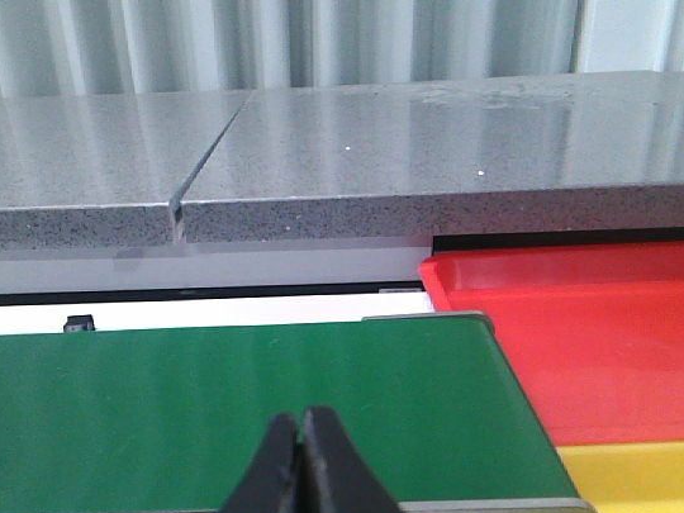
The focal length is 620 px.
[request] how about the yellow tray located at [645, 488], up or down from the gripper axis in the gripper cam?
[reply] down
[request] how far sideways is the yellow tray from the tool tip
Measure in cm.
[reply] right: 17.9 cm
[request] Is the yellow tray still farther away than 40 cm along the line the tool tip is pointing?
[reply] no
